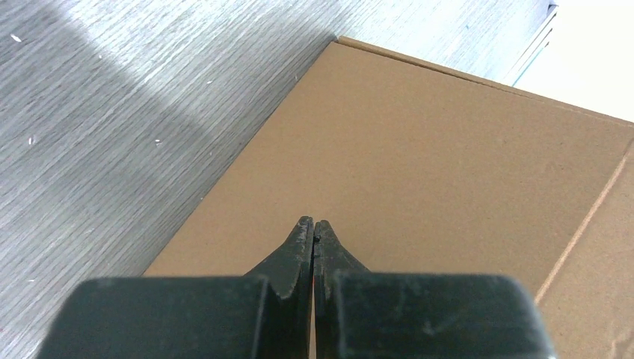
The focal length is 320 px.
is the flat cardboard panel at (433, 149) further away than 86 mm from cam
Yes
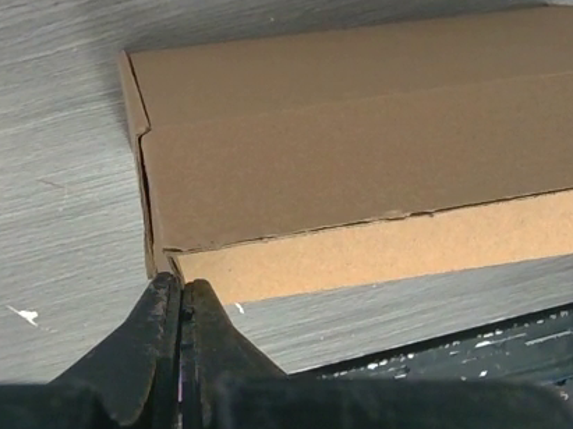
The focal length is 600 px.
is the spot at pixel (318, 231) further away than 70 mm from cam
Yes
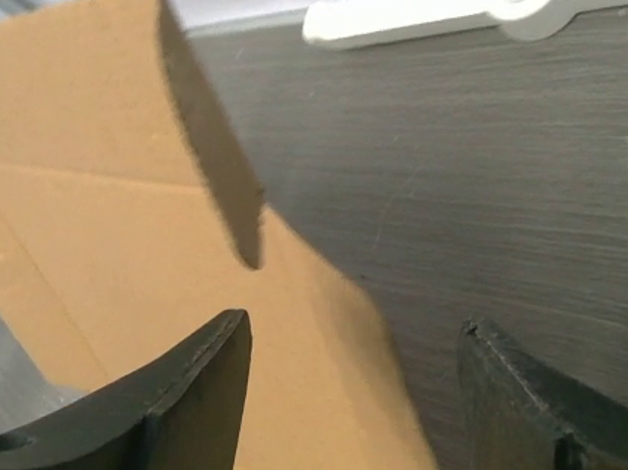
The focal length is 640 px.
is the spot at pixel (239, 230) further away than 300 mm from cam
No
